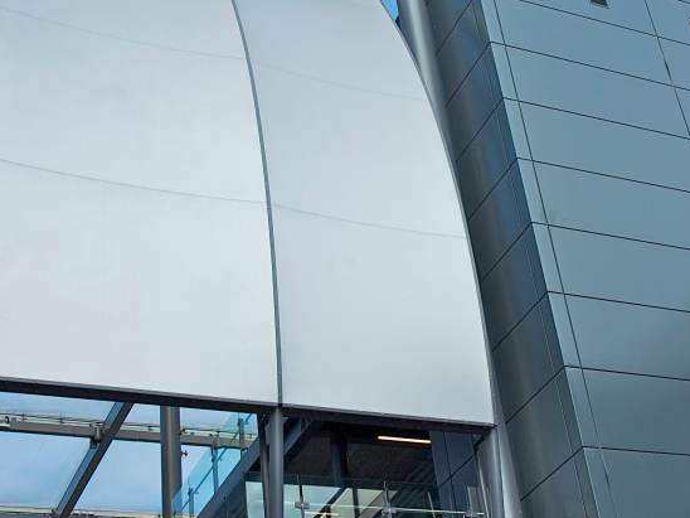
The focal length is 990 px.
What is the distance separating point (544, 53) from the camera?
17715mm

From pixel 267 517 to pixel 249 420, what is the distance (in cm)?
602

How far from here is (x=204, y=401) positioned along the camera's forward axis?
13173 millimetres

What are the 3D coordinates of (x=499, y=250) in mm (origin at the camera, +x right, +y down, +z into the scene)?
(2544, -145, 16207)

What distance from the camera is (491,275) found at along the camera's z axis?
53.6ft

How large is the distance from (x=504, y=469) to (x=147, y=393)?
5.29 meters

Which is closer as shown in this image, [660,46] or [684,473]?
[684,473]

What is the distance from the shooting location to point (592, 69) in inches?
708

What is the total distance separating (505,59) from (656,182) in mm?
3385

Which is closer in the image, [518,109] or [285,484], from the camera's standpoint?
[285,484]

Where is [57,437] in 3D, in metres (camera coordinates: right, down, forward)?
(-9.37, 5.82, 32.88)

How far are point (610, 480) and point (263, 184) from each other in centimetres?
666

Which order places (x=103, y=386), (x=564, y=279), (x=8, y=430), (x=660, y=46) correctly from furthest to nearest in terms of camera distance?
(x=8, y=430) > (x=660, y=46) > (x=564, y=279) > (x=103, y=386)

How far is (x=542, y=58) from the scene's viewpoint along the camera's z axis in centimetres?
1761

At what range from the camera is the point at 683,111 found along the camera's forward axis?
18205 mm

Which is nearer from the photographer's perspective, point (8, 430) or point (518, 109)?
point (518, 109)

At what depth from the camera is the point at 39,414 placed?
32083mm

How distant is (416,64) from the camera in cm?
1874

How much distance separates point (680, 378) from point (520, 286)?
8.96 feet

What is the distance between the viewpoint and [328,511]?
42.5 feet

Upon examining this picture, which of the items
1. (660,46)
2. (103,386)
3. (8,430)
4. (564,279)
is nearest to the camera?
(103,386)

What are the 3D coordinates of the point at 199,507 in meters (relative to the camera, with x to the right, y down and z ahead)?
(-2.50, 4.27, 17.34)

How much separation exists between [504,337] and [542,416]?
1740mm
